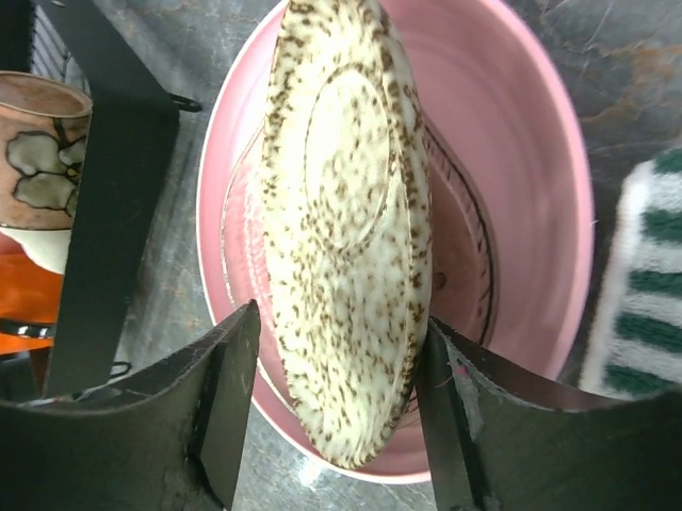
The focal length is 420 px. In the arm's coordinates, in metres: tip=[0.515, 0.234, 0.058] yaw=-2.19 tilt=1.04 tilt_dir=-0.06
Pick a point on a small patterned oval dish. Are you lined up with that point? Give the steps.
Small patterned oval dish: pixel (346, 194)
Going straight down, the gripper lands at: (335, 314)
Gap right in the image ≈ 0.009 m
Gap up in the image ≈ 0.042 m
Image right, in the arm's axes = (cos(yaw), sin(yaw)) = (cos(-2.19), sin(-2.19)) = (-0.580, -0.814)
Image up, in the arm's axes = (-sin(yaw), cos(yaw)) = (0.814, -0.580)
Move = gap right × image right + gap up × image up = 0.009 × (-0.580, -0.814) + 0.042 × (0.814, -0.580) = (0.029, -0.032) m
New position = tip + move = (0.515, 0.234) + (0.029, -0.032) = (0.544, 0.202) m
Length of the move = √(0.029² + (-0.032)²) = 0.043 m
Lined up (within 0.02 m)? 0.043 ≥ 0.02, so no
